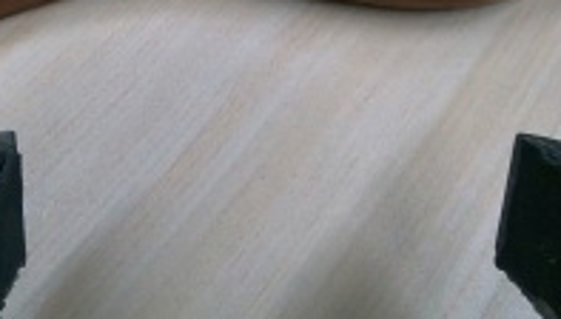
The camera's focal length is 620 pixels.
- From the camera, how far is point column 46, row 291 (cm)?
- roughly 11.1 centimeters
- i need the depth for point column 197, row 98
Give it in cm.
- roughly 13.3 centimeters
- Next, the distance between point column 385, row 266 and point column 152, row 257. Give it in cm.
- roughly 4.6 centimeters
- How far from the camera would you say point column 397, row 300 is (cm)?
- roughly 12.4 centimeters
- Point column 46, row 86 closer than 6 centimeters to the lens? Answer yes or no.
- no
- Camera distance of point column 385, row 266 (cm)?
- roughly 12.6 centimeters
